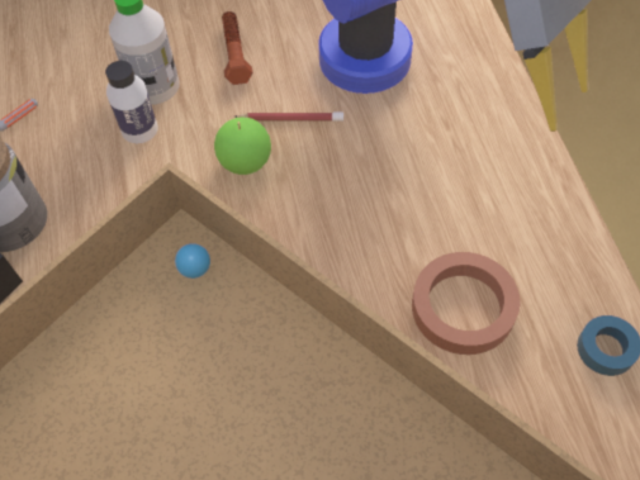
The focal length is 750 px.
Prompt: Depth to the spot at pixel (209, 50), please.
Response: 98.6 centimeters

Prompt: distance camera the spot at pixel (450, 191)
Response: 85.7 centimeters

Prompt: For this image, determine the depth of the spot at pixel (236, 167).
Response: 84.2 centimeters

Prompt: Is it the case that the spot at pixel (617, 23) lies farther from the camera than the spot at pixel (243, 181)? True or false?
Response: True

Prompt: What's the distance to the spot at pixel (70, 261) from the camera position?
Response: 74.3 centimeters

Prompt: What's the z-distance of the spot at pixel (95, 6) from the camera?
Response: 103.4 centimeters

